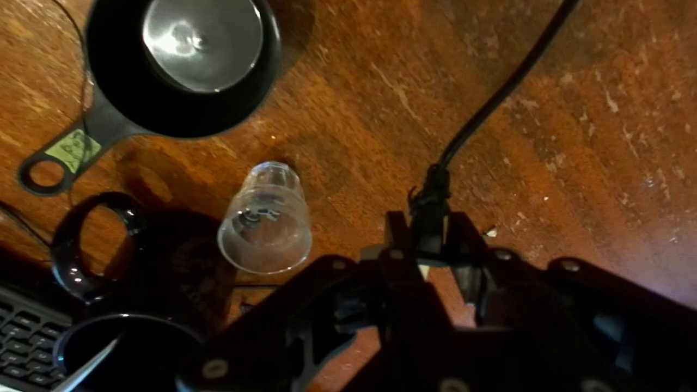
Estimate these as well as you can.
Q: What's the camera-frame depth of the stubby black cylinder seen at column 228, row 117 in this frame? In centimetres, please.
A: 21.6 cm
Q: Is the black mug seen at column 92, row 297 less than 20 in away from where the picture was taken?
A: Yes
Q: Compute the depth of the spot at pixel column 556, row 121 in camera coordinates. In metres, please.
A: 0.273 m
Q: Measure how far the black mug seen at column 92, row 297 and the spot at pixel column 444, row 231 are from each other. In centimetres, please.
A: 18.3 cm
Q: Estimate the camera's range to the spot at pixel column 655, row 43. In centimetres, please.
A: 24.9 cm
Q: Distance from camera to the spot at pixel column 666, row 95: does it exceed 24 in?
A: No
